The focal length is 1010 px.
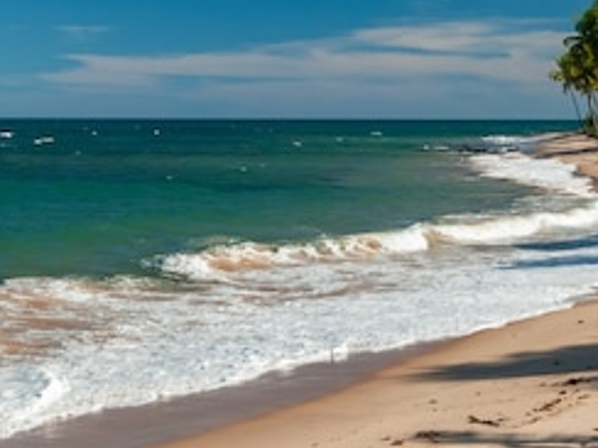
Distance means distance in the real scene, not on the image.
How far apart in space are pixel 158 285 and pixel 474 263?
7251 mm

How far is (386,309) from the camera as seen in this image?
57.2 ft

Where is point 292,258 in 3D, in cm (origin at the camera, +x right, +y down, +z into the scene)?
(-15, 80, 2434)

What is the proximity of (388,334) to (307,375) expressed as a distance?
2733 mm

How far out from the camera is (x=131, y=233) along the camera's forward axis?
28957 millimetres

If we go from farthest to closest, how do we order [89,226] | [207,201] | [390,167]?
[390,167] → [207,201] → [89,226]

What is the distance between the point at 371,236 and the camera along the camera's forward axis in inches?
1054

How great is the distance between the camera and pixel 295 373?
42.7 ft

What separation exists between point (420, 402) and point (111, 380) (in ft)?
13.0

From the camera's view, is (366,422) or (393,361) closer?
(366,422)

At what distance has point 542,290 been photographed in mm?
18878

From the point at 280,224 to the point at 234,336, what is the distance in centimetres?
1610

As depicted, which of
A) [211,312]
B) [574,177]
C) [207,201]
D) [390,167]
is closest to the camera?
[211,312]

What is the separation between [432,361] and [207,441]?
421cm

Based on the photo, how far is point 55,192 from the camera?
44342 millimetres

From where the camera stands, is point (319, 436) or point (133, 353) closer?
point (319, 436)

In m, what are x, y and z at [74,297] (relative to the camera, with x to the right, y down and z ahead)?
(-4.14, 1.34, 18.82)

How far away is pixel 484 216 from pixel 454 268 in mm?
10538

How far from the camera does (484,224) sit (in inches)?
1173

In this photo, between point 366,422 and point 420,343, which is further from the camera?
point 420,343

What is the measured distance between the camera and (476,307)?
17.4 meters

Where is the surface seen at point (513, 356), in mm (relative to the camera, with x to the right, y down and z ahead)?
(2692, 1642, 12972)

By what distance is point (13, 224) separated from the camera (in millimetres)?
31408
